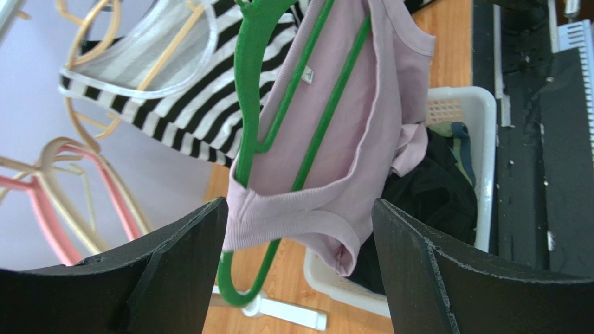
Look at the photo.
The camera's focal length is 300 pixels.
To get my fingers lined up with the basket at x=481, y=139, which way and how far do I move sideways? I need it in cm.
right: 26.6

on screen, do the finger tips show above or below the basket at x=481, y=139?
below

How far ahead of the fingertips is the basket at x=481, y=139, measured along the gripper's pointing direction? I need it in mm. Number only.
240

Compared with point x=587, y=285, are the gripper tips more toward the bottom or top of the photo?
top

